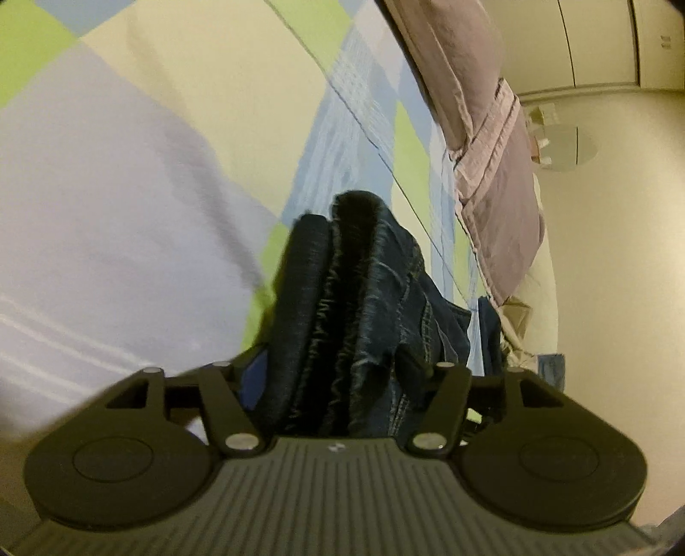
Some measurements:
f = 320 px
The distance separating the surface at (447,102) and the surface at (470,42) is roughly 14.6 centimetres.
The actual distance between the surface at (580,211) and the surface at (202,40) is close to 181.7 centimetres.
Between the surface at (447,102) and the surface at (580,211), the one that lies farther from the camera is the surface at (580,211).
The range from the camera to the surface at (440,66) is 49.3 centimetres.
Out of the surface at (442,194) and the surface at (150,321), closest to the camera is the surface at (150,321).
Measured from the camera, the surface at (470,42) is 46.7 centimetres away.
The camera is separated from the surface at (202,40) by 12.5 centimetres.
